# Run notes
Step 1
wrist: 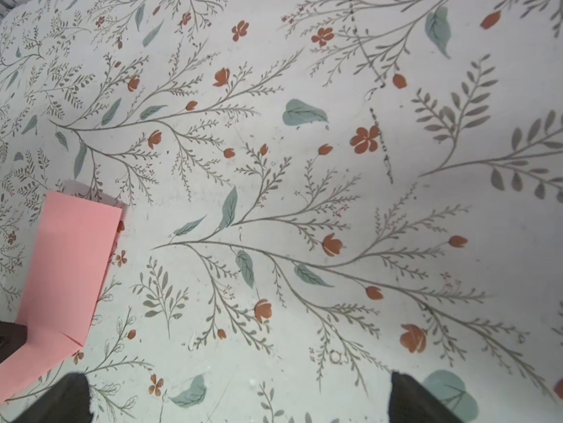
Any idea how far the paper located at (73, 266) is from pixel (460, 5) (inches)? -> 12.8
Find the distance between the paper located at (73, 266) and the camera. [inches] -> 10.4
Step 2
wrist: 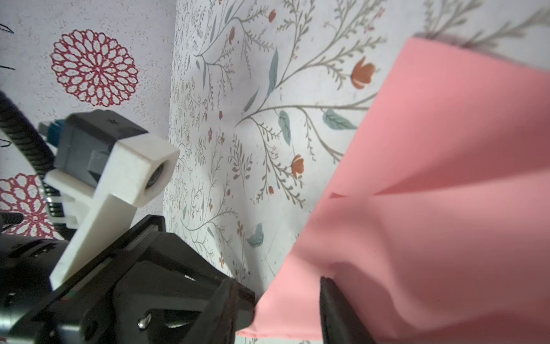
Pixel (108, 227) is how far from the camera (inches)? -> 5.0
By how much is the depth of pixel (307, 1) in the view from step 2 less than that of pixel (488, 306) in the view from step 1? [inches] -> 1.5
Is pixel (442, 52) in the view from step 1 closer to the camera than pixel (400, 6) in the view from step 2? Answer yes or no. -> No.
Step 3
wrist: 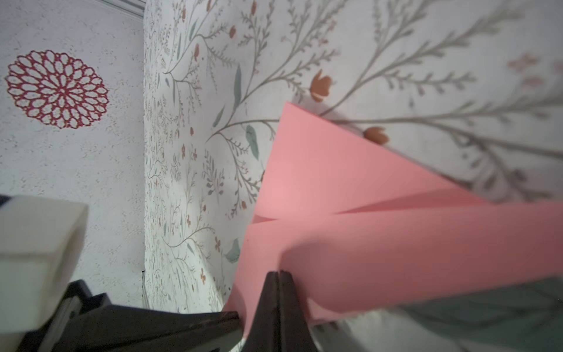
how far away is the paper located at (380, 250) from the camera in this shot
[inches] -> 2.5
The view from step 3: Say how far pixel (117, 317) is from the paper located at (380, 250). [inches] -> 5.4
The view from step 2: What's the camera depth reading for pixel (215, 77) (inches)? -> 9.9
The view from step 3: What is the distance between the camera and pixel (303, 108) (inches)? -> 3.5
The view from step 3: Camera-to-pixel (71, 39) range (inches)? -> 19.1
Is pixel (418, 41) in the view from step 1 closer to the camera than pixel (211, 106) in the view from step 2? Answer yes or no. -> Yes.
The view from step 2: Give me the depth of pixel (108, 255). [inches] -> 5.4
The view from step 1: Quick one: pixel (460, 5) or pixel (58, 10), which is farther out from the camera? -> pixel (58, 10)
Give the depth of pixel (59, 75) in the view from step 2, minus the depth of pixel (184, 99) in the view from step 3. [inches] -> 11.0
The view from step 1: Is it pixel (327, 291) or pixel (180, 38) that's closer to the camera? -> pixel (327, 291)
